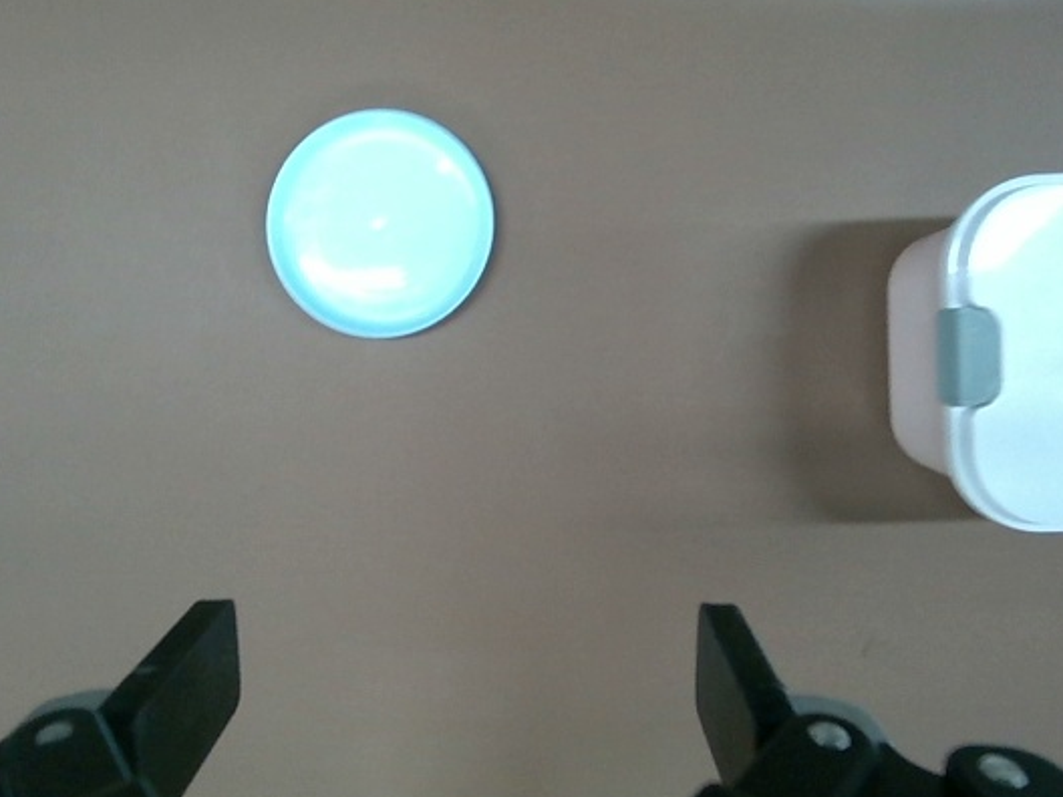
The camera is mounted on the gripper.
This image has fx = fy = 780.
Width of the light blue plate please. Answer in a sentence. I'd estimate 18.6 cm.
